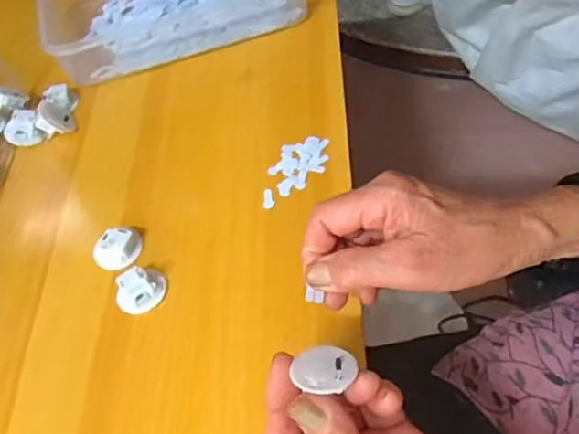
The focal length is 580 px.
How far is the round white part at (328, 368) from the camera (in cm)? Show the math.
Opposite edges: (288, 370), (359, 369)
Physical size ≈ 3.5 cm
Size in pixels = √((359 − 288)² + (370 − 369)²) = 71 px
Distance from the camera = focal length × physical size ÷ size in pixels = 580 × 3.5 ÷ 71 = 28.6 cm
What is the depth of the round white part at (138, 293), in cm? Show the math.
Opposite edges: (116, 290), (167, 290)
Physical size ≈ 3.5 cm
Size in pixels = 167 − 116 = 51 px
Distance from the camera = focal length × physical size ÷ size in pixels = 580 × 3.5 ÷ 51 = 39.8 cm
